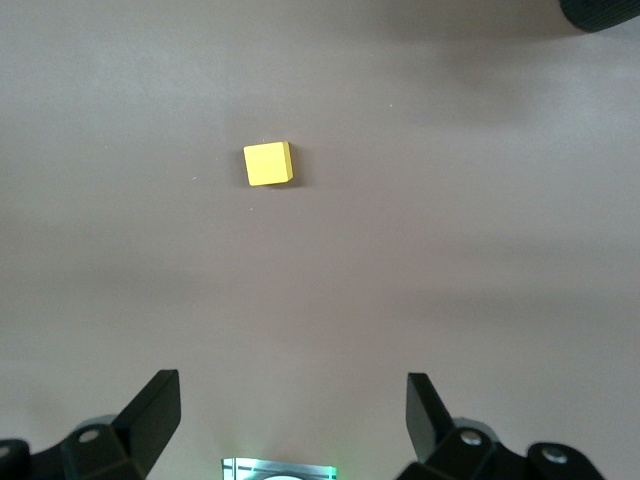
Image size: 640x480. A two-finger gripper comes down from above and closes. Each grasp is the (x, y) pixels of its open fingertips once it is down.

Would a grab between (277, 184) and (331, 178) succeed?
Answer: No

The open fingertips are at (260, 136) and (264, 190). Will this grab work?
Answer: Yes

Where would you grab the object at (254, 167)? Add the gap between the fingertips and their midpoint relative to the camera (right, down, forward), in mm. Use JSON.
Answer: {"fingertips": [[244, 167], [298, 159]], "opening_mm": 72, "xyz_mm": [-67, -103, 509]}

